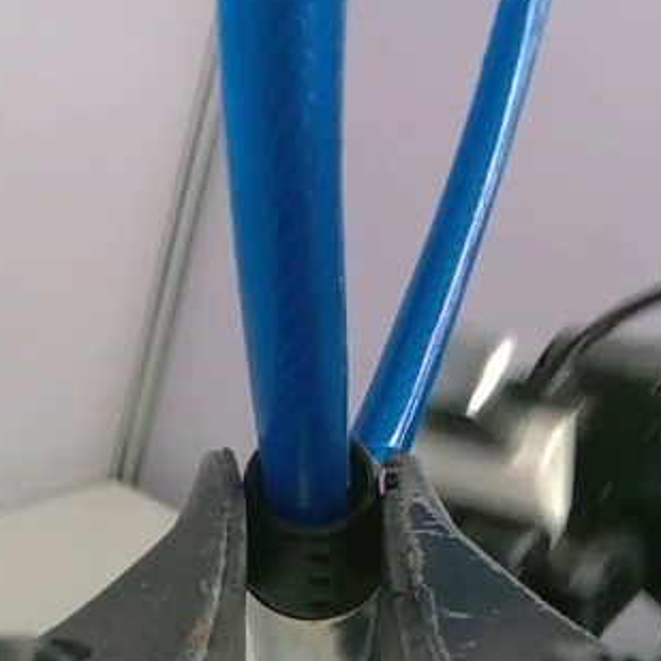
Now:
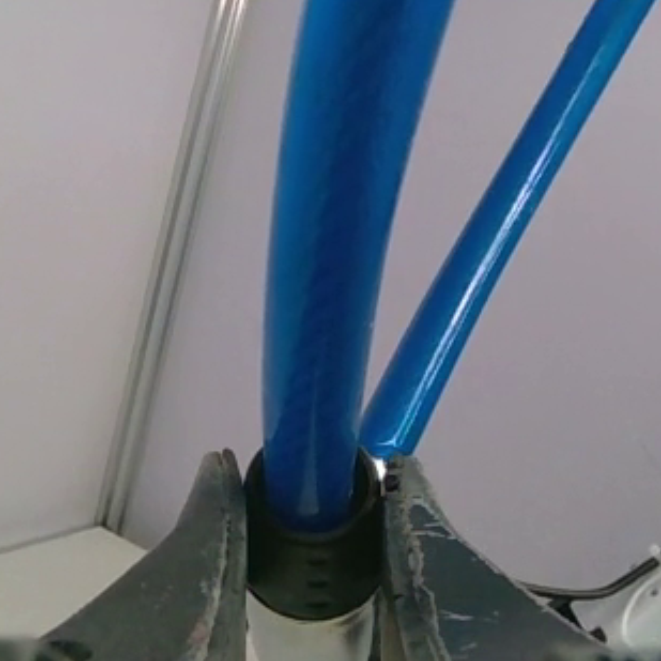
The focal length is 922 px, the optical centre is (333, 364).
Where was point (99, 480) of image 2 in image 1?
[113, 433]
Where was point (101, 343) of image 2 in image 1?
[115, 298]
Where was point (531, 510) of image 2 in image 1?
hidden
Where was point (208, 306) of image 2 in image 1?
[224, 263]
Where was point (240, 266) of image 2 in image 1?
hidden
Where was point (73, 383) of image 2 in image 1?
[86, 339]
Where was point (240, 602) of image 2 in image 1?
on the gripper
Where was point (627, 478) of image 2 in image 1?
hidden
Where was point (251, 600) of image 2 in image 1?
on the gripper
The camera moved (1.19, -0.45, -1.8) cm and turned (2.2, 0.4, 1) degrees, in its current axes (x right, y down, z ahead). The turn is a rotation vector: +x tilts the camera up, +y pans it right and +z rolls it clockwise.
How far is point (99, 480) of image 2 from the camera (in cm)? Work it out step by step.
Same point in image 1: (113, 433)
Lens distortion: small
Corrected for the turn = (113, 433) rotated by (-2.2, -0.4, -1) degrees = (107, 473)
Disparity in x = 107 − 99 = 8 px, too small to triangulate
Estimated depth ≈ 113.3 cm
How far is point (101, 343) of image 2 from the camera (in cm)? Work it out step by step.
Same point in image 1: (115, 298)
Lens distortion: small
Corrected for the turn = (115, 298) rotated by (-2.2, -0.4, -1) degrees = (108, 337)
Disparity in x = 108 − 101 = 7 px, too small to triangulate
Estimated depth ≈ 106.0 cm
